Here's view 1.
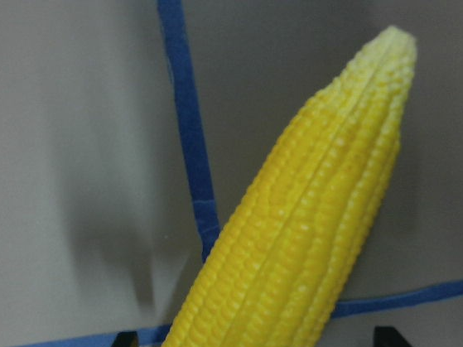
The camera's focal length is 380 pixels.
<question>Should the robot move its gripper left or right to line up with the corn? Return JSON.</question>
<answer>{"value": "right"}</answer>
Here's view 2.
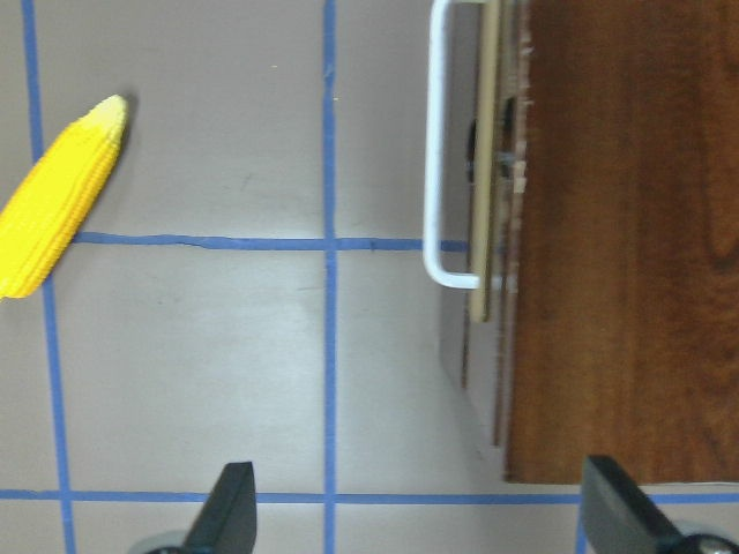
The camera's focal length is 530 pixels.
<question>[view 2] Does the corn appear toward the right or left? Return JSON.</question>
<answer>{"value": "left"}</answer>
